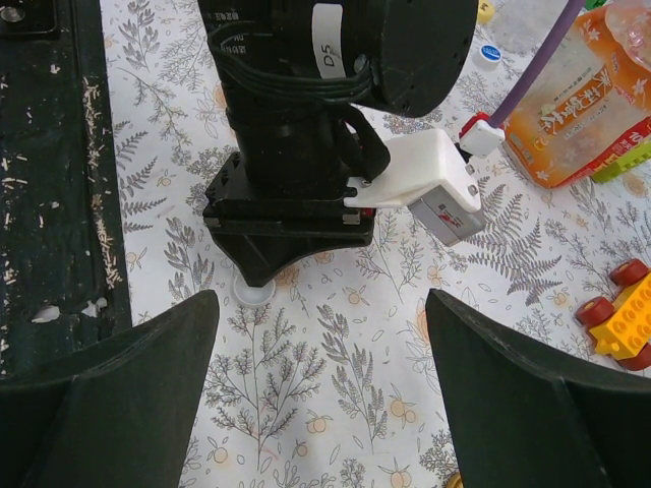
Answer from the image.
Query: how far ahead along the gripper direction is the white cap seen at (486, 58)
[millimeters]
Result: 388 millimeters
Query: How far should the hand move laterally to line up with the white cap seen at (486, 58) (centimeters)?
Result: 18.8 centimeters right
